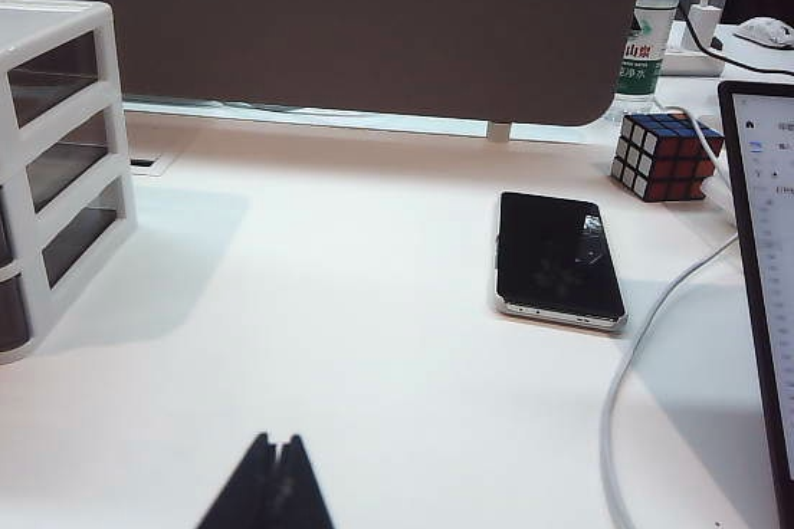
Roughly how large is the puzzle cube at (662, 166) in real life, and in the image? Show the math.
Physical size ≈ 7.8 cm
Edges: (662, 112), (662, 201)
Size in pixels = 201 − 112 = 89 px
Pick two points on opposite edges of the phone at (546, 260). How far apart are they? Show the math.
Physical size ≈ 7.7 cm
Edges: (497, 254), (614, 269)
Size in pixels = √((614 − 497)² + (269 − 254)²) = 118 px
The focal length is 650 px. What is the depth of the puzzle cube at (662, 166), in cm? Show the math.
Depth = focal length × physical size / size in pixels = 650 × 7.8 / 89 = 57.0 cm
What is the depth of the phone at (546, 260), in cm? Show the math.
Depth = focal length × physical size / size in pixels = 650 × 7.7 / 118 = 42.4 cm
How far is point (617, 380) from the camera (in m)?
0.357
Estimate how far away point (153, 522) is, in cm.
27.1
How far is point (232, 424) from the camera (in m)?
0.320
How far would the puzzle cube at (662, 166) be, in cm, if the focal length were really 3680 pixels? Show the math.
Depth = focal length × physical size / size in pixels = 3680 × 7.8 / 89 = 322.5 cm
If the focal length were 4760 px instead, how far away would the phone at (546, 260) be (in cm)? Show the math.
Depth = focal length × physical size / size in pixels = 4760 × 7.7 / 118 = 310.6 cm
